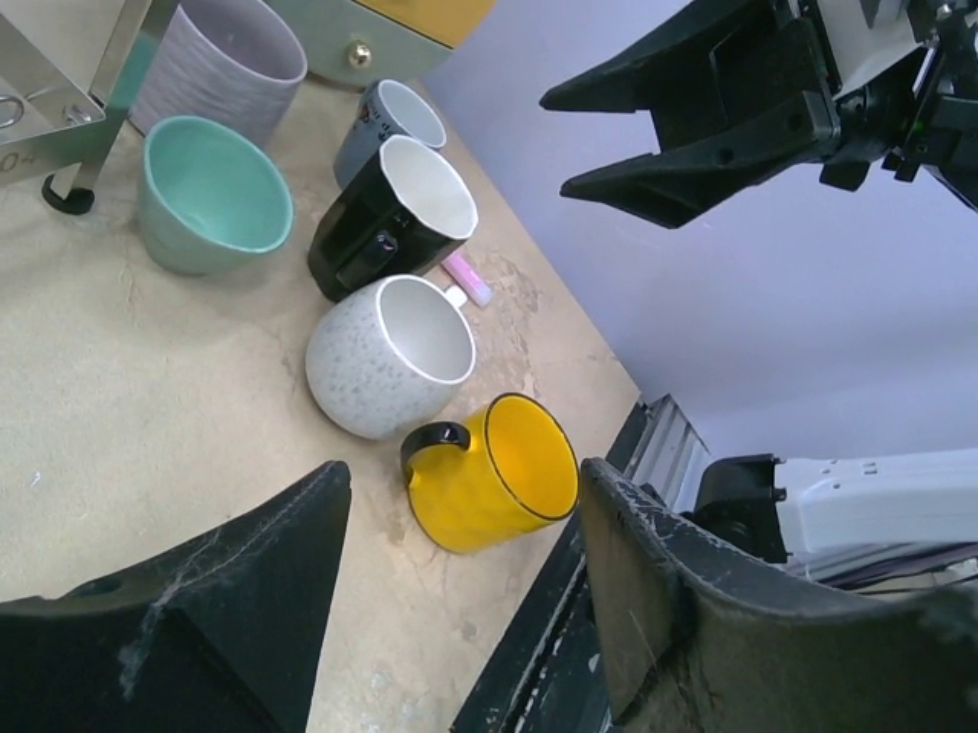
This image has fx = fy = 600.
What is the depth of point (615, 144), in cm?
70.7
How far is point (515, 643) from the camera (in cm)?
41.3
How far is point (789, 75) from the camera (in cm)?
27.4
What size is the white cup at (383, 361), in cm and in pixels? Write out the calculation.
Real size ≈ 10.7 cm
Endpoints: (320, 404), (458, 311)
Size in the image = √((458 - 320)² + (404 - 311)²) = 166 px
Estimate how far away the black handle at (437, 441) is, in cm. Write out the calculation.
Real size ≈ 4.5 cm
Endpoints: (400, 461), (464, 427)
Size in the image = √((464 - 400)² + (461 - 427)²) = 72 px
Distance from the camera = focal length × real size / size in the image = 600 × 4.5 / 72 = 37.5 cm
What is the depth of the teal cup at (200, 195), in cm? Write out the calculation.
Real size ≈ 8.8 cm
Endpoints: (139, 195), (289, 195)
Size in the image = 289 - 139 = 150 px
Distance from the camera = focal length × real size / size in the image = 600 × 8.8 / 150 = 35.2 cm
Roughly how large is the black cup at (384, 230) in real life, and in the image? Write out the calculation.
Real size ≈ 12.9 cm
Endpoints: (323, 292), (450, 166)
Size in the image = √((450 - 323)² + (292 - 166)²) = 179 px
